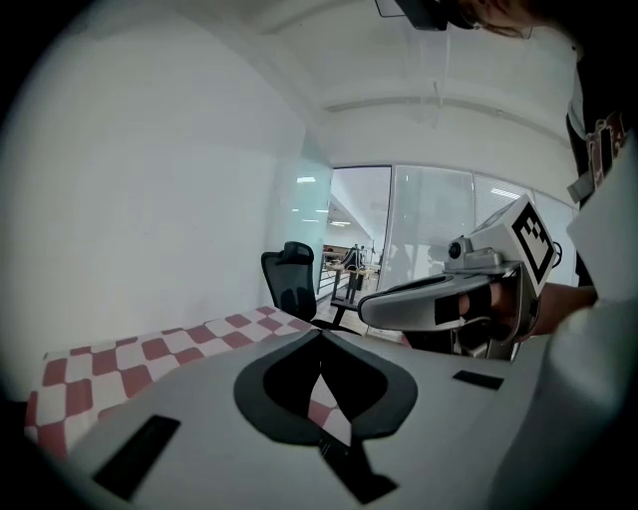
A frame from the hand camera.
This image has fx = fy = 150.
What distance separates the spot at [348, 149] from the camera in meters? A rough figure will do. 1.9
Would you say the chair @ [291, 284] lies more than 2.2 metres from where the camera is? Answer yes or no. No
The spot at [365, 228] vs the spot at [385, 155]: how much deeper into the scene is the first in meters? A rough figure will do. 0.6
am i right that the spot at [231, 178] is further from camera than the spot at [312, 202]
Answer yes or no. No
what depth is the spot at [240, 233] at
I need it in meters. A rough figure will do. 1.1
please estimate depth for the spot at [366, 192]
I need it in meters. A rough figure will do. 2.1
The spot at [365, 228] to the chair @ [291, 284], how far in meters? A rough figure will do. 1.7
